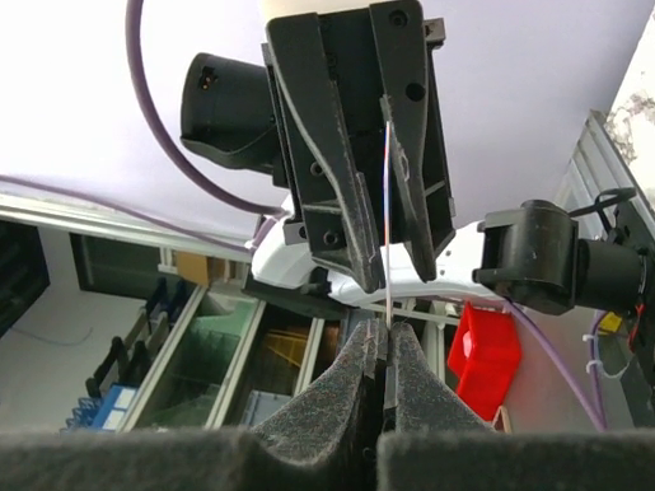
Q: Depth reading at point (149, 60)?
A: 0.734 m, roughly.
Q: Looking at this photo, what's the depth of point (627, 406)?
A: Close to 0.455 m.
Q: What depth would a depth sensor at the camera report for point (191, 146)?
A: Close to 0.334 m.
